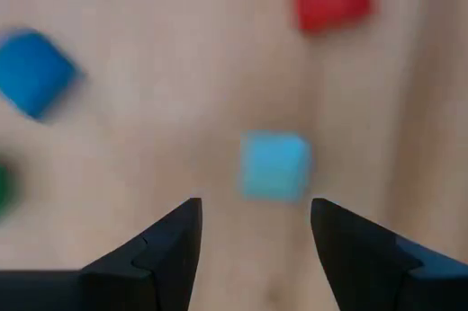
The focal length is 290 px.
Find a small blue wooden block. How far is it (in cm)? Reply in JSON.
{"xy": [31, 72], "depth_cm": 13.2}
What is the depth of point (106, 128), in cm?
15.8
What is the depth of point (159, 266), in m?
0.063
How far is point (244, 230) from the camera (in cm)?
16.7
